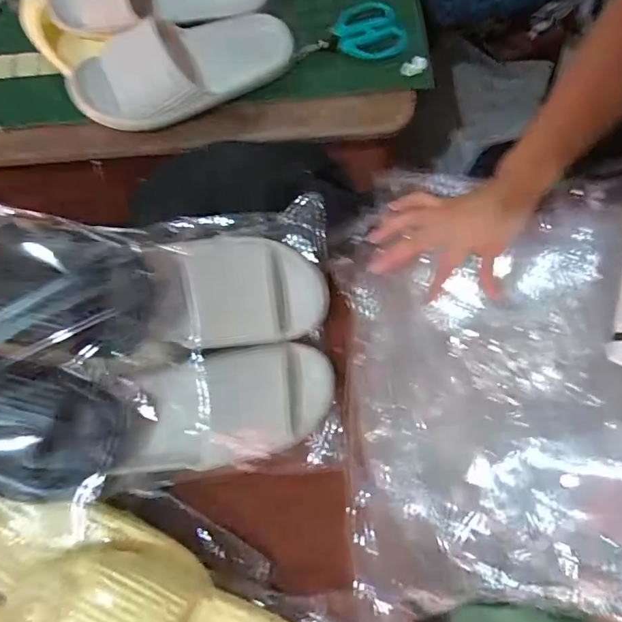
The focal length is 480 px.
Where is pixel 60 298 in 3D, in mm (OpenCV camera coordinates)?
(-211, -14, 426)

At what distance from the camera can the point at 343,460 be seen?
502 mm

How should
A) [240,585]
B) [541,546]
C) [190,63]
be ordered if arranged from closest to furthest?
[541,546] < [240,585] < [190,63]

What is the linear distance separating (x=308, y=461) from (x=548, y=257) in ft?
1.049

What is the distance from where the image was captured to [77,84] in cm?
56.4

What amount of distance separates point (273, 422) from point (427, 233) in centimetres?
25.2

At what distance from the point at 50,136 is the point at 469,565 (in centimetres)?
67.1

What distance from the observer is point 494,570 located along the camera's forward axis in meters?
0.440

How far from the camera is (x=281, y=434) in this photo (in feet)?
1.618

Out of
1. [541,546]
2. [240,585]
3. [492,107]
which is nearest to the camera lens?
[541,546]

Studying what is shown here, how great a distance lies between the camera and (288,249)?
19.81 inches

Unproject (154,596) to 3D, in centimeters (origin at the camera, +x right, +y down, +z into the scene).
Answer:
(-12.4, 22.8, 42.7)

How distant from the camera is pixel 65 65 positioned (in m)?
0.597

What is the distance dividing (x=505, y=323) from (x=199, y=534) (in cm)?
36.5

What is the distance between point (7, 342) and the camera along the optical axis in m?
0.420

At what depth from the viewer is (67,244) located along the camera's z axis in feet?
1.455

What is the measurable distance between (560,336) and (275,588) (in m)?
0.360

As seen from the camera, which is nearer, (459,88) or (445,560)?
(445,560)

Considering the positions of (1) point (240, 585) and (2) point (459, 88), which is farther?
(2) point (459, 88)

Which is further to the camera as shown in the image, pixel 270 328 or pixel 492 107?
pixel 492 107

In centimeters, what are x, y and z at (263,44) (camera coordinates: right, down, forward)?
(-5.8, -33.3, 57.0)

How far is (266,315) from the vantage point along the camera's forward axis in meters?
0.498

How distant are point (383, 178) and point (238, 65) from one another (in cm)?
22.7
